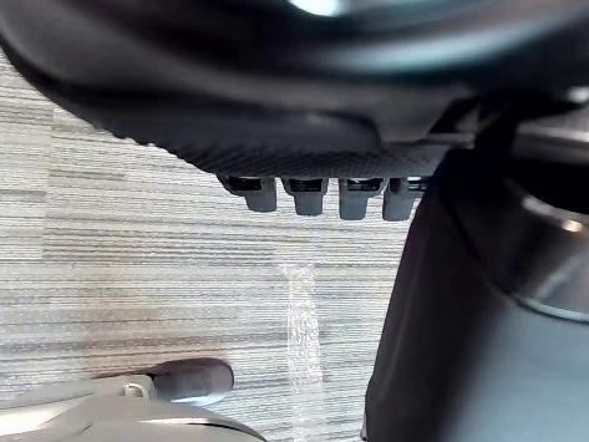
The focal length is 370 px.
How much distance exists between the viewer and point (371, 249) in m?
0.587

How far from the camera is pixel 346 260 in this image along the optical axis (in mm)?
576

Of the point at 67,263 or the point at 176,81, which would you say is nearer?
the point at 176,81

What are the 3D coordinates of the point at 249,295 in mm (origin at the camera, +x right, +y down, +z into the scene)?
(-65, 109, 539)

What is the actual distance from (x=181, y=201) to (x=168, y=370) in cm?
23.4

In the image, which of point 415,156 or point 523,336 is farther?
point 415,156

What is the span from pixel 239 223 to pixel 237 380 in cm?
22.4

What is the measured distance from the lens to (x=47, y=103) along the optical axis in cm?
56.3

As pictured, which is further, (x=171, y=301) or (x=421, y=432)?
(x=171, y=301)

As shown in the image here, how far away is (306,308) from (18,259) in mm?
379

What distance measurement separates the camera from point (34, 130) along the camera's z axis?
552 millimetres

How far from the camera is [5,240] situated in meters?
0.515

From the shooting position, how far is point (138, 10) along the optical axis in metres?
0.043

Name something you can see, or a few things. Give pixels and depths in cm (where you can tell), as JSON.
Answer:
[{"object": "floor", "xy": [72, 237], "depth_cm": 52.5}, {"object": "shiny clear strip", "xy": [303, 336]}]

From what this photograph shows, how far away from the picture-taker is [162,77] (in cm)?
4.9

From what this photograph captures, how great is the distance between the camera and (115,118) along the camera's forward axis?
59mm

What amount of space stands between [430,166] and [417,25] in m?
0.025

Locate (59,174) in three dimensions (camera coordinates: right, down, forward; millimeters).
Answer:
(-312, -59, 542)
